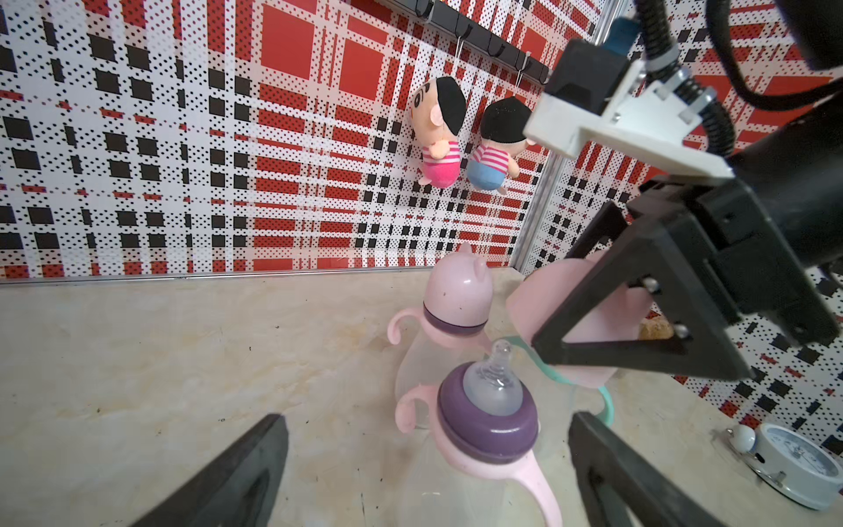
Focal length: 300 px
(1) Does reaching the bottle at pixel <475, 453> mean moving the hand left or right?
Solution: I'd say right.
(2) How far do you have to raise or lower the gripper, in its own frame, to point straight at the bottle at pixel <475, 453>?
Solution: Move 8.5 cm down.
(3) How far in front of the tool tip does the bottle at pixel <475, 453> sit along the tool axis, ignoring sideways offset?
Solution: About 4.5 cm.
